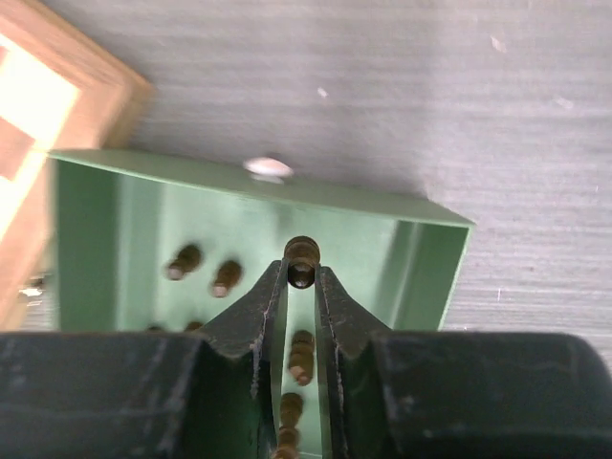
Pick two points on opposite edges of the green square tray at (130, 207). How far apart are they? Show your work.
Real size ≈ 18.6 cm
Edge pixels: (56, 240), (467, 240)
Apparent size = 467 - 56 = 411 px
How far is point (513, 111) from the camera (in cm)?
20.2
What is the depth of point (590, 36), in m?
0.19
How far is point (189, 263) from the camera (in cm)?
21.2
